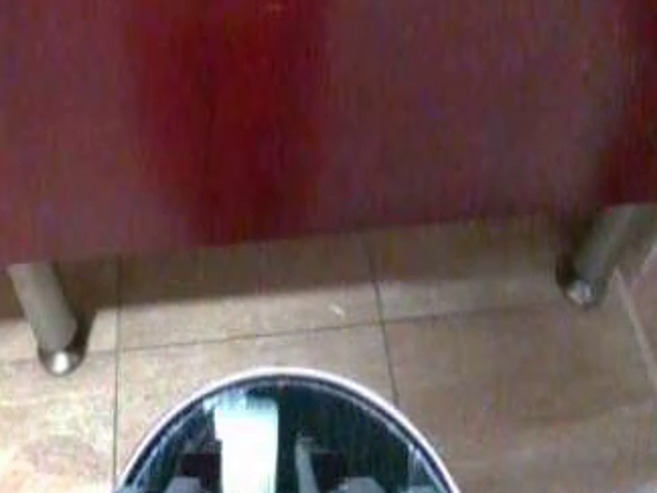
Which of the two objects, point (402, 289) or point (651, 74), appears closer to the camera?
point (651, 74)

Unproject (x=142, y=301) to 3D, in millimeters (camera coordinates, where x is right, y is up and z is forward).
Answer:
(-222, -49, 760)

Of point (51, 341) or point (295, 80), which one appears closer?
point (295, 80)

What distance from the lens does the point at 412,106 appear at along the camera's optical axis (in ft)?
1.64

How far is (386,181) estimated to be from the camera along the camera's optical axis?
549mm

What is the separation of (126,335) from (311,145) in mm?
345

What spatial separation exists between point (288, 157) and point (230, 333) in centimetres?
28.1

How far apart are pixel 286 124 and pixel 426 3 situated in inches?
4.57

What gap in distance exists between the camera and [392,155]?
1.743ft

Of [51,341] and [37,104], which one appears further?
[51,341]

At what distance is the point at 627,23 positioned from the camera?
1.603 ft

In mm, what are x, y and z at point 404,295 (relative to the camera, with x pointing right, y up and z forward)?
(84, -43, 787)

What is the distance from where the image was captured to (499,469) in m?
0.69

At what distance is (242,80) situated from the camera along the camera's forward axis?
0.46m

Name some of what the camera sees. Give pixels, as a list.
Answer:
- white packet (244, 471)
- trash bin (386, 423)

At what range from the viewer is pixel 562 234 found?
845 millimetres

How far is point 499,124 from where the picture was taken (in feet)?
1.74

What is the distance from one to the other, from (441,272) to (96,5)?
51.0cm
